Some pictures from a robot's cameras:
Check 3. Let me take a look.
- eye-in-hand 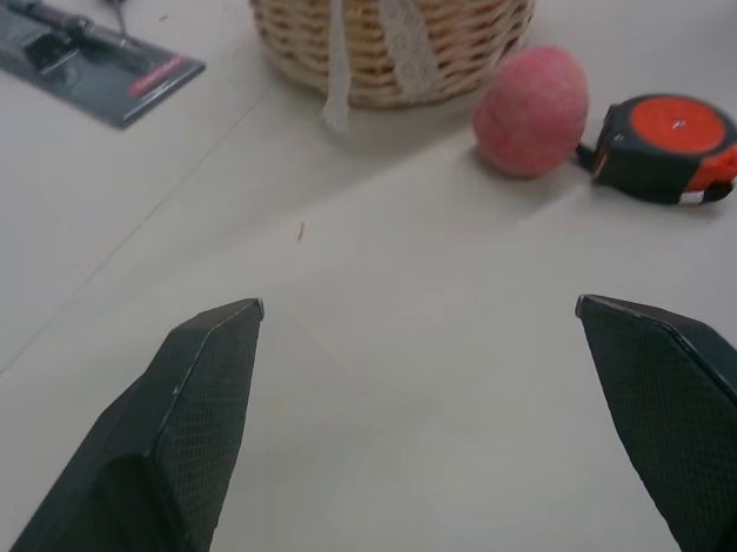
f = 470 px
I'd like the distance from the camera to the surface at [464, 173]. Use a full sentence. From the lens, the surface at [464, 173] is about 0.285 metres away.
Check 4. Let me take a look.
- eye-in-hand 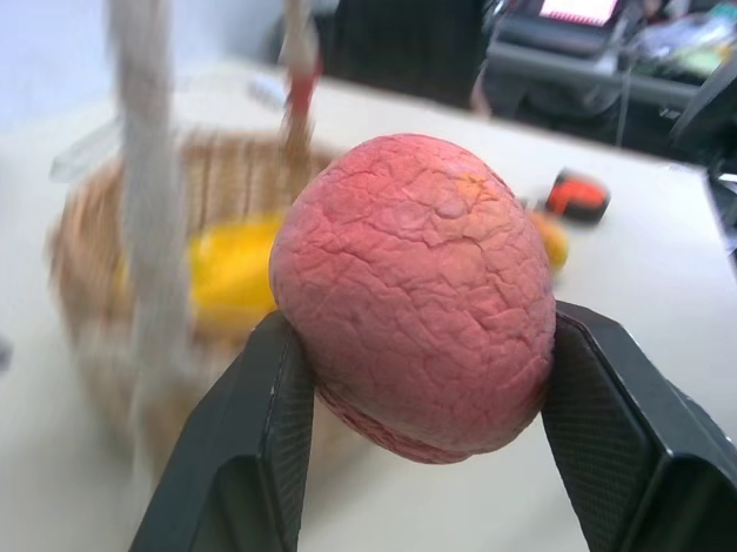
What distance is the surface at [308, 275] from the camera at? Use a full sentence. From the look of it, the surface at [308, 275] is 0.079 metres from the camera.
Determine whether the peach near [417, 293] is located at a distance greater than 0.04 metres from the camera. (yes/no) yes
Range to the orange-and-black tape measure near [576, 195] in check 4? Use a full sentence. The camera is separated from the orange-and-black tape measure near [576, 195] in check 4 by 0.508 metres.
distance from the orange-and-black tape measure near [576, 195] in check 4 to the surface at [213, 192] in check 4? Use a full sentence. In the real scene, the orange-and-black tape measure near [576, 195] in check 4 and the surface at [213, 192] in check 4 are separated by 0.383 metres, point to point.
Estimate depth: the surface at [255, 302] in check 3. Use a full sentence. The camera is separated from the surface at [255, 302] in check 3 by 0.101 metres.
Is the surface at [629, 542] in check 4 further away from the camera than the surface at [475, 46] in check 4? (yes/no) no
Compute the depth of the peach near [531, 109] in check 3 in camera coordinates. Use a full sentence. The peach near [531, 109] in check 3 lies at roughly 0.240 metres from the camera.
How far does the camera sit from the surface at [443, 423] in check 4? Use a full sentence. The distance from the camera to the surface at [443, 423] in check 4 comes out to 0.076 metres.
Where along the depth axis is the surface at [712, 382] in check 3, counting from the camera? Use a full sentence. Relative to the camera, the surface at [712, 382] in check 3 sits at a depth of 0.064 metres.
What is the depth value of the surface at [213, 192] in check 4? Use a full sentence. The surface at [213, 192] in check 4 sits 0.338 metres from the camera.
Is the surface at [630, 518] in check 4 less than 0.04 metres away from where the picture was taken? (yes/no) no
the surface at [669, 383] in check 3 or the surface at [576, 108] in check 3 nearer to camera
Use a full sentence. Between the surface at [576, 108] in check 3 and the surface at [669, 383] in check 3, the nearer to the camera turns out to be the surface at [669, 383] in check 3.
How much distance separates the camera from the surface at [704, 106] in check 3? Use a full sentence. The camera sees the surface at [704, 106] in check 3 at a depth of 0.248 metres.
